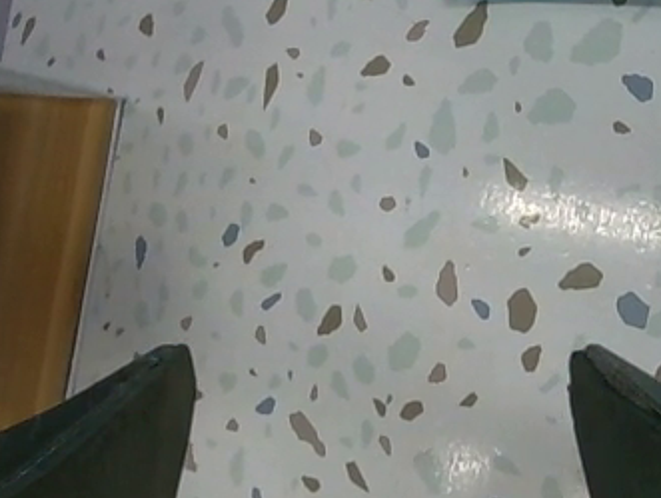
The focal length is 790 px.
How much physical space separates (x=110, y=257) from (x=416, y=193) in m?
0.259

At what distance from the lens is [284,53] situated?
18.05 inches

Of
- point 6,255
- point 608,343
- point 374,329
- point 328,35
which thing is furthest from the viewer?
point 6,255

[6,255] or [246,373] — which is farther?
[6,255]

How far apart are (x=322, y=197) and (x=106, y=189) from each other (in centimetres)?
20.5

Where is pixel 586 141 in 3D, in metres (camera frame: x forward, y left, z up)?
(0.328, -0.109, 0.046)

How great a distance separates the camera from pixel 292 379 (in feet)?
1.396

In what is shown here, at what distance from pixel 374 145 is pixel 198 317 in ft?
0.522

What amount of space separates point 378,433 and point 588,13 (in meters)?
0.216

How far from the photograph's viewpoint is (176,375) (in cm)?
13.9

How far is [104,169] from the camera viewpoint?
0.563 m

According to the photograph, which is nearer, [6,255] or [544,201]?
[544,201]

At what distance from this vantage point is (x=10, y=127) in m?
0.647

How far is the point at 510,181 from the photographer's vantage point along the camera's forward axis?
1.148 feet

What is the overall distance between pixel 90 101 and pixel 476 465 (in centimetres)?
37.9

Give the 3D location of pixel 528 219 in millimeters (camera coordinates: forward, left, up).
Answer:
(341, -87, 13)

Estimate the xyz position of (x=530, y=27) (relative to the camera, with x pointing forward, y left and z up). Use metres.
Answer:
(0.352, -0.091, 0.100)

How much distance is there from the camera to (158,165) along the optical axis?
0.527m

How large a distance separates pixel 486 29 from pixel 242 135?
169mm

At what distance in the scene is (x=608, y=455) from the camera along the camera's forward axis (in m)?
0.121

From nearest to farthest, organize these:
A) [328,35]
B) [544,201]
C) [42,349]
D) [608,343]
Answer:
[608,343] → [544,201] → [328,35] → [42,349]

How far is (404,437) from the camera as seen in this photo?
37.2cm

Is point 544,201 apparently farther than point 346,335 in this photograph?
No
